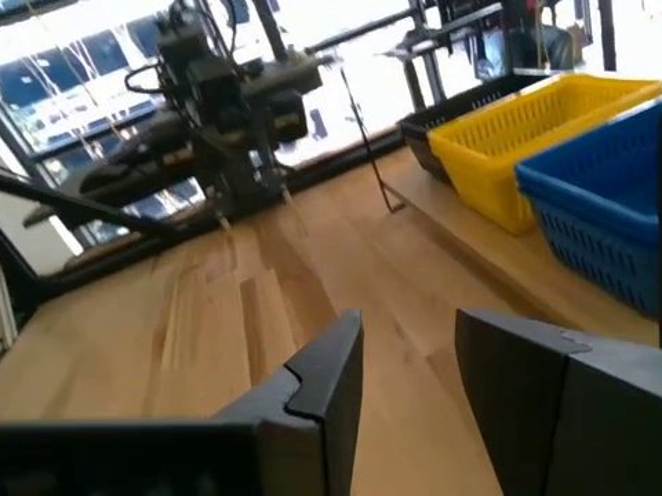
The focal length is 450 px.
Query: What's the distance from my viewpoint to the surface at column 419, row 110, in inches? Reply in plain English.
Result: I'd say 19.6 in.
Query: Is it more than 5 in from the camera to the surface at column 602, row 294? True or false?
Result: true
Query: In this picture, how far from the camera is the surface at column 64, row 134, in inches? Reply in plain English.
Result: 134.0 in, roughly.
Query: The surface at column 541, row 247: more than 20 in from the lens or not? True or false?
Result: false
Query: Is the surface at column 447, row 159 less than 21 in away from where the picture was taken? True or false?
Result: true
Query: Where along the depth axis is the surface at column 18, row 132, counting from the camera, in inches? Reply in plain English.
Result: That's 130.9 in.
